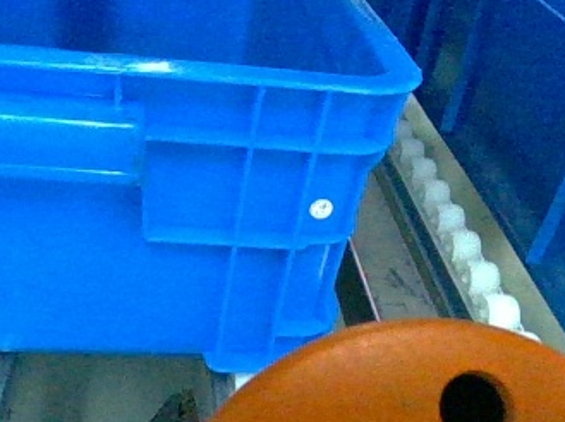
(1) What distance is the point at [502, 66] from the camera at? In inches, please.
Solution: about 21.0 inches
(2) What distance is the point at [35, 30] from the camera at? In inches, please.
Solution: about 24.7 inches
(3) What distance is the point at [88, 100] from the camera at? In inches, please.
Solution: about 9.7 inches
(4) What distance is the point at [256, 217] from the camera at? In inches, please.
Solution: about 11.2 inches
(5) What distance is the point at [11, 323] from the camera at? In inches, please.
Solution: about 11.8 inches
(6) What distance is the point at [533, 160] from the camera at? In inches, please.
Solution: about 19.2 inches
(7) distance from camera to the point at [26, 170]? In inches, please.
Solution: about 9.5 inches
